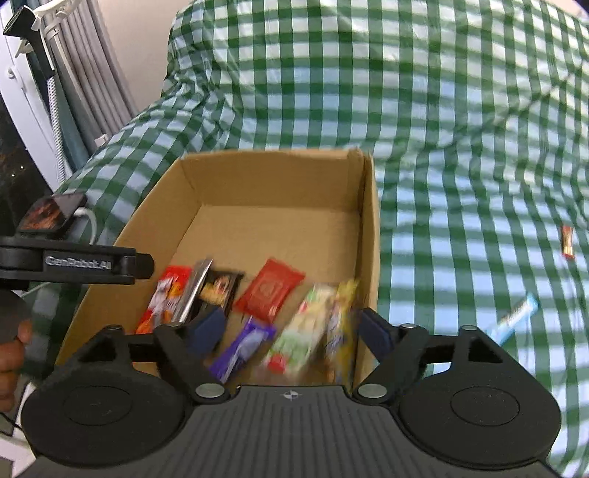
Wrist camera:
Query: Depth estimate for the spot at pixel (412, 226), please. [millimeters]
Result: 393 mm
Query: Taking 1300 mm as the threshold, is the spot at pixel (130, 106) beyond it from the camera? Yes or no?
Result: No
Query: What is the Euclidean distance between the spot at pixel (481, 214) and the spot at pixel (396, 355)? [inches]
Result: 17.0 in
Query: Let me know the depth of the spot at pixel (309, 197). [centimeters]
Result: 39.4 cm
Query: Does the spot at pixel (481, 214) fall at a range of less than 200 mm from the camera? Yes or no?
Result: No
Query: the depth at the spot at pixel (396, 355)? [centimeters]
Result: 7.2 cm
